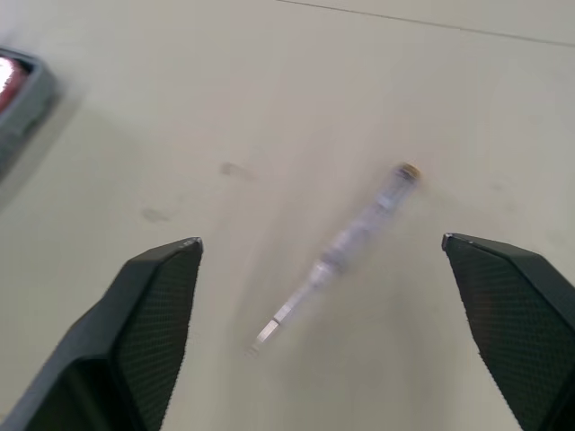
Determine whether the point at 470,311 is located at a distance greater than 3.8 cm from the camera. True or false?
true
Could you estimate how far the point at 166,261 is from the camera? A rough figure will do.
I'd estimate 8 cm.
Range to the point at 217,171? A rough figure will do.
It's 22 cm away.
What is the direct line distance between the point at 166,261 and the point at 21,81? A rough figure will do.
It's about 24 cm.
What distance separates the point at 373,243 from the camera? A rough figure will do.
18 cm, roughly.
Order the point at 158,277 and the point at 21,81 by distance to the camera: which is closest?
That's the point at 158,277.
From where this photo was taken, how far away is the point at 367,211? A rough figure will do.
The depth is 19 cm.
